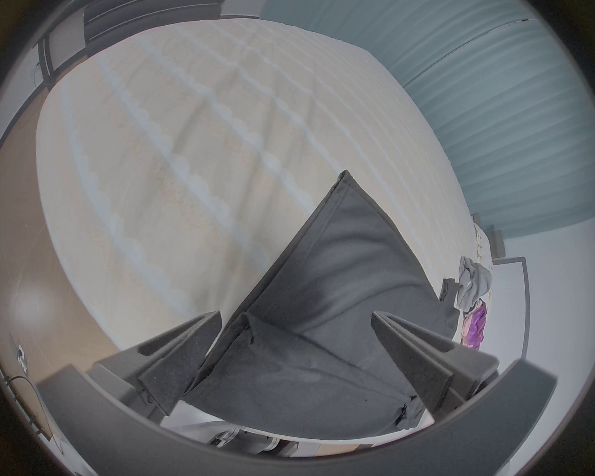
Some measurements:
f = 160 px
For this image, is the camera closer to pixel (340,240) or not, when compared with pixel (432,184)?
Yes
In this picture, how far from the camera is pixel (368,95)?
13.0 inches
I'd like the distance from the camera to pixel (213,366).
4.1 inches
Distance of pixel (404,345) from the lens?
2.3 inches
How far from the camera would you say pixel (295,112) is?
7.6 inches
At what distance from the camera does pixel (358,183) appear?
8.8 inches
In three-dimensional space, how far apart are pixel (358,183) and pixel (340,240)?
3.9 inches
Any idea how far pixel (295,112) is from pixel (213,366)?
11.9 inches
